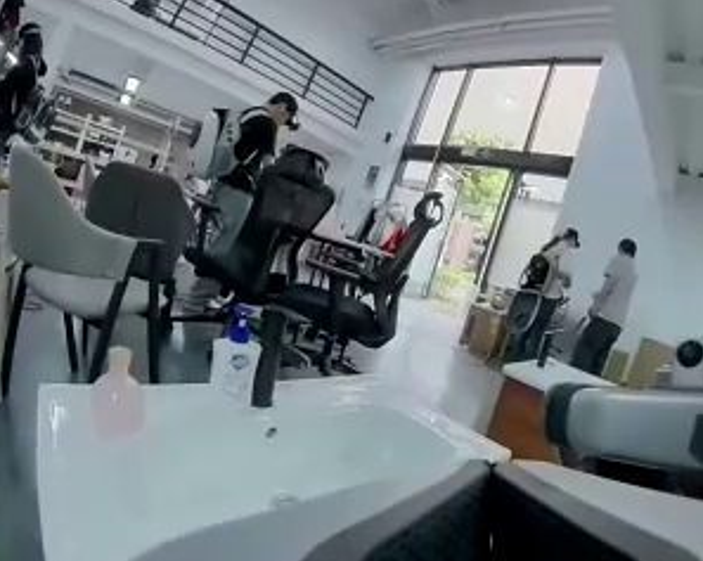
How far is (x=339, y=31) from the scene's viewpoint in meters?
6.23

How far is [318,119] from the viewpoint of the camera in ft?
21.41

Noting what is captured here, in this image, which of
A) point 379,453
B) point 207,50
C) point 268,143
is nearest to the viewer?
point 379,453

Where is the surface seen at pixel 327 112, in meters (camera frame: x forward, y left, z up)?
(6.588, 0.566, 3.106)

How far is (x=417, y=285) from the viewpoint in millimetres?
5707

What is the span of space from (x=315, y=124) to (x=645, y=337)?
632.4cm

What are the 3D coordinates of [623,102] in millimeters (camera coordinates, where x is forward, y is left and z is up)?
(3306, -3215, 2352)

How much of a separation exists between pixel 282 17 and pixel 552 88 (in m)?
4.70

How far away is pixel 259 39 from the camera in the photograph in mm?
5660

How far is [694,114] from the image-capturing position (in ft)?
5.87

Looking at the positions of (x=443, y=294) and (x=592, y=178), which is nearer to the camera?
(x=592, y=178)

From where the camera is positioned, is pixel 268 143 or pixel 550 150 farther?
pixel 550 150

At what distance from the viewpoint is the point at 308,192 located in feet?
6.36

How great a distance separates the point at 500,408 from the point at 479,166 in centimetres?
483.5

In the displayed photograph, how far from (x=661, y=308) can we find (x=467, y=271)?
2.87m

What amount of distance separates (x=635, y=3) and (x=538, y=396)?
2.05 metres

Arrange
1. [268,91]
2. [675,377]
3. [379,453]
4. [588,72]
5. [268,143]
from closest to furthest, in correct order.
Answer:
[675,377] → [379,453] → [268,143] → [588,72] → [268,91]

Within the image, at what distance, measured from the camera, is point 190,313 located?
2187 mm

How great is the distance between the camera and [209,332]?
2.19 m

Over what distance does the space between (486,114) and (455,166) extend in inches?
40.77

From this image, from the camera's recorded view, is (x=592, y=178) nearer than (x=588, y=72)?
Yes

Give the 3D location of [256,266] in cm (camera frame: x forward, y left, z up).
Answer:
(190.7, 48.2, 7.1)

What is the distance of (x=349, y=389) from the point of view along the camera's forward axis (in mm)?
813
